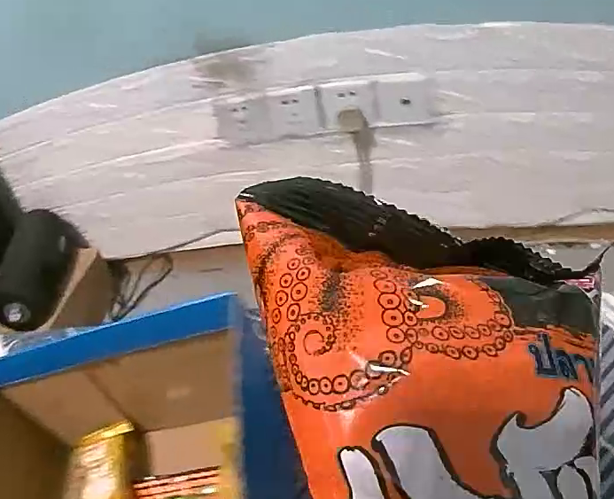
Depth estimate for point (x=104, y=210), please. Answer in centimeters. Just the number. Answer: 102.9
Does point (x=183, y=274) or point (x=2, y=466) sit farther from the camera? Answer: point (x=183, y=274)
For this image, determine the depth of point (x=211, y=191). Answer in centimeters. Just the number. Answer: 96.9
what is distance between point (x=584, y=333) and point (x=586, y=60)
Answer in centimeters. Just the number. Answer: 72.9
